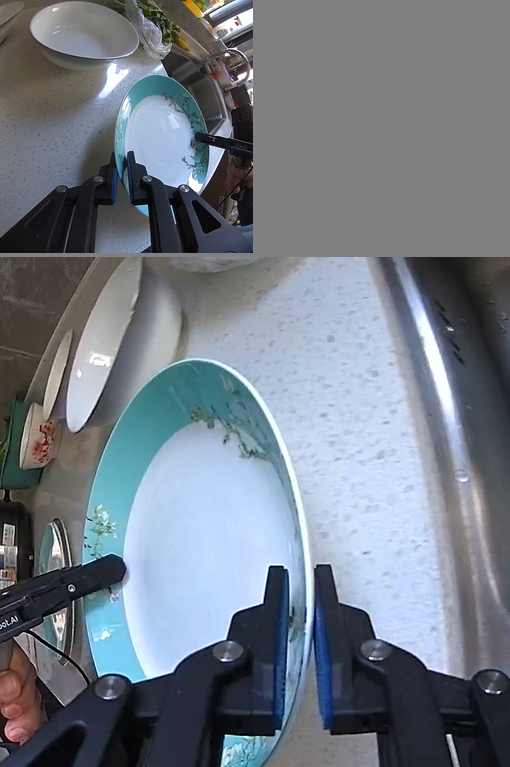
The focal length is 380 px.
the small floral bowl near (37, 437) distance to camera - 560 mm
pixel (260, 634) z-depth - 88 mm
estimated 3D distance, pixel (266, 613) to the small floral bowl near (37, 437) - 611 mm
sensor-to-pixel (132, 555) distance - 233 mm
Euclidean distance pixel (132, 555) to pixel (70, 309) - 474 mm
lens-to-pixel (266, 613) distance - 96 mm
